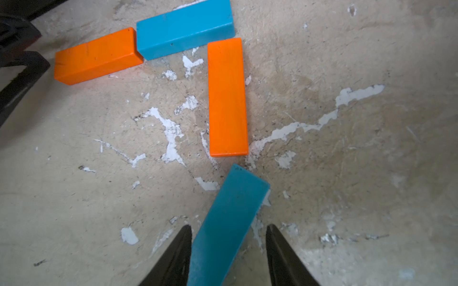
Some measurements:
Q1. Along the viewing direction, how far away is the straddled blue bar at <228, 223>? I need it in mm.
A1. 110 mm

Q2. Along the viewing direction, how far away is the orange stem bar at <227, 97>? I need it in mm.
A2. 125 mm

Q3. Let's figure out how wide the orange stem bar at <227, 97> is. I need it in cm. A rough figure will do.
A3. 3 cm

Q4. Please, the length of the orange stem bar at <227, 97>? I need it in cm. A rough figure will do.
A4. 9 cm

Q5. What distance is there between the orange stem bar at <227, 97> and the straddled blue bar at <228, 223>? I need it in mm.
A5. 86 mm

